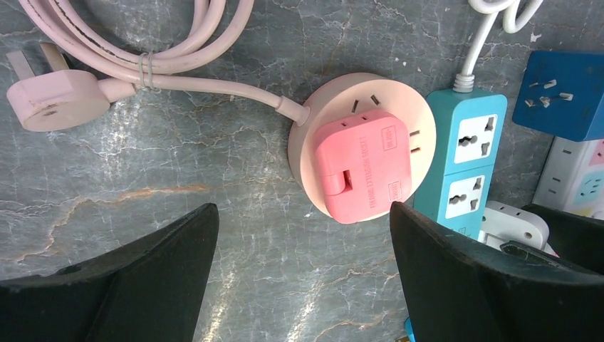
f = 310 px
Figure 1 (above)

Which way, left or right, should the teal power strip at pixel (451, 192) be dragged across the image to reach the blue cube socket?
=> right
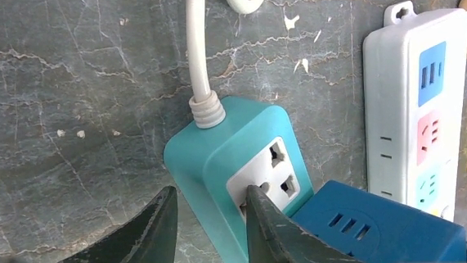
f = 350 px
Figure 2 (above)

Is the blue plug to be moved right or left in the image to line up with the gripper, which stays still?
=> left
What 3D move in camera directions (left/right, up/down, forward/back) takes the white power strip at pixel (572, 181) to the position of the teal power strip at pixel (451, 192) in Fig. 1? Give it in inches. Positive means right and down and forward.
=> (-5.3, 0.3, -1.8)
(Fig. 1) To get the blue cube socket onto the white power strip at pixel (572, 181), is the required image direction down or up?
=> down
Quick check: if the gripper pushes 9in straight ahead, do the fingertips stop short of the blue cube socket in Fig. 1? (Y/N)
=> N
